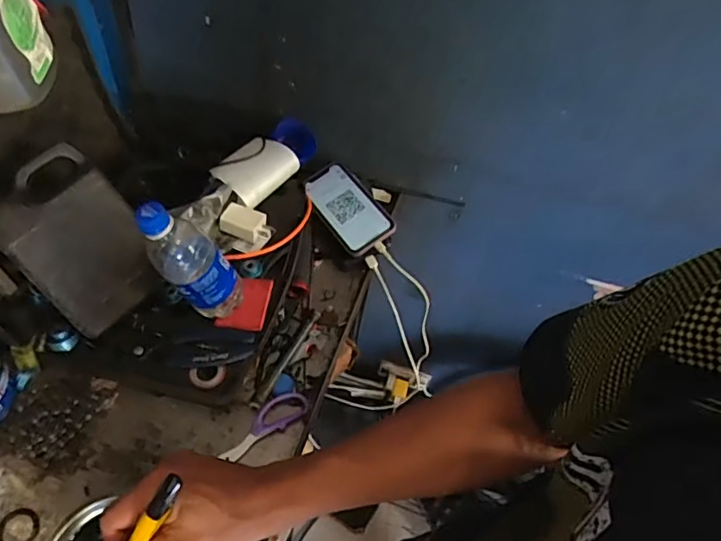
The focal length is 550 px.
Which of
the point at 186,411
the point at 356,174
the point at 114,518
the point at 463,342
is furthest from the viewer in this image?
the point at 463,342

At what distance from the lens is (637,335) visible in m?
0.32

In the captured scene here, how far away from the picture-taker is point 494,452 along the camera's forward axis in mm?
441

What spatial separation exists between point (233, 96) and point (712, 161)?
632 millimetres

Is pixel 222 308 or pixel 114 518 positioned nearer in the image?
pixel 114 518

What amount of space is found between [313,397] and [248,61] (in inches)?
18.45

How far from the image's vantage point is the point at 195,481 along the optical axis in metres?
0.39

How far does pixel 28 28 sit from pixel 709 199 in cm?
74.7

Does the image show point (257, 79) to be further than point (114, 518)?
Yes

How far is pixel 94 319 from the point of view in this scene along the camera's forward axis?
1.931ft

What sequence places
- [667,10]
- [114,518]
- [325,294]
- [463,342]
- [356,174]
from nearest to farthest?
[114,518], [667,10], [325,294], [356,174], [463,342]

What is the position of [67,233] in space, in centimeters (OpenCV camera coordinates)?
(-30.6, -3.9, 55.1)

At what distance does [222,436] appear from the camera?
61.4 centimetres

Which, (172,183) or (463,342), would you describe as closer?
(172,183)

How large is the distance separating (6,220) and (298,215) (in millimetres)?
349

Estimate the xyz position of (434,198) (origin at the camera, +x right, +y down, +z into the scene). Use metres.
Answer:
(0.112, -0.110, 0.845)

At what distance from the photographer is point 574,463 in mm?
321

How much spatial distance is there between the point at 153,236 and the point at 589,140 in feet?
1.76

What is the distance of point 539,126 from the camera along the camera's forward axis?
0.72m

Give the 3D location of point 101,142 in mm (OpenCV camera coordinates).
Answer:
(-361, -178, 736)

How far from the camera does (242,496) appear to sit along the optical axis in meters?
0.39

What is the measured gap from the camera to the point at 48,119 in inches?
24.47

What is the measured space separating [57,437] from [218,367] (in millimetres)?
197
